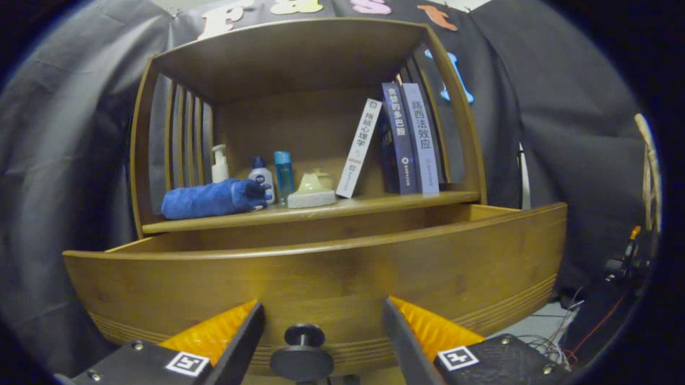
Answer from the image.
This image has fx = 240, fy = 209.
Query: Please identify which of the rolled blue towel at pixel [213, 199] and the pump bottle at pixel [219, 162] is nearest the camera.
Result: The rolled blue towel is in front.
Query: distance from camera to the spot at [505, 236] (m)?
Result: Maybe 0.158 meters.
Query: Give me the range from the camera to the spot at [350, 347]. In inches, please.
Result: The spot at [350, 347] sits about 5.4 inches away.
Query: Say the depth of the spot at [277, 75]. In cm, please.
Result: I'd say 52.4 centimeters.
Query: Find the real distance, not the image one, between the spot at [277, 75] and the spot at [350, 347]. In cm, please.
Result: Approximately 63.8 centimeters.
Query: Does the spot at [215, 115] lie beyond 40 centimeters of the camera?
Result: Yes.
